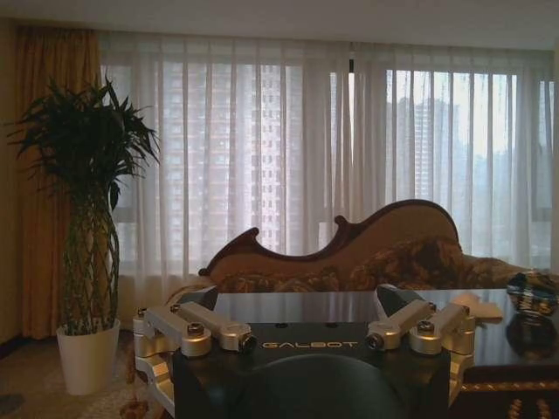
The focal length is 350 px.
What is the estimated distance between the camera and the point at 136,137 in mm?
2218

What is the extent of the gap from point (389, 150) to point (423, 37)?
859mm

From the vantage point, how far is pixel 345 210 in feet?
9.328

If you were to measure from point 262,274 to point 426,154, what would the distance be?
183.3cm

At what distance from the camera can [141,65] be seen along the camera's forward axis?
2.661 m

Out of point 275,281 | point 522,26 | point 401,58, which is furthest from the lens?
point 401,58

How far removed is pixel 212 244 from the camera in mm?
2741

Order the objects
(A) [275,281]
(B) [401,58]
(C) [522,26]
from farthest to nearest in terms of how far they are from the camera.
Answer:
(B) [401,58], (C) [522,26], (A) [275,281]

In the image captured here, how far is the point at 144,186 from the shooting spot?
2.697m

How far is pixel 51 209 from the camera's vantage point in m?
2.471

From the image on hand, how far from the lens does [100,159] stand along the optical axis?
1.883 meters

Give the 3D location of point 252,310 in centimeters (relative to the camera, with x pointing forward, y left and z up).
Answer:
(75.4, 6.2, -21.2)

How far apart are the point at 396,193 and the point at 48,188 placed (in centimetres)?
267.2

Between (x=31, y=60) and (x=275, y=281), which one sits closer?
(x=275, y=281)

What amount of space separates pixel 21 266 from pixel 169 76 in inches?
70.69

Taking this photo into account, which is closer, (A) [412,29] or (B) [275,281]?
(B) [275,281]

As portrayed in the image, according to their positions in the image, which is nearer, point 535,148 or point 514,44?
point 514,44

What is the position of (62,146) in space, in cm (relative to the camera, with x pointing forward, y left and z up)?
(182.0, 116.6, 35.9)

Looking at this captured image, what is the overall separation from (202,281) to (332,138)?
5.089ft

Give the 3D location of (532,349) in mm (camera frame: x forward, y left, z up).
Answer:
(600, -442, -240)

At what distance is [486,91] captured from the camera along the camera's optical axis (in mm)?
2924

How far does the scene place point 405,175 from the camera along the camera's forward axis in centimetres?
289.3

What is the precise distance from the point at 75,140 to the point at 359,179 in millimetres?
2030
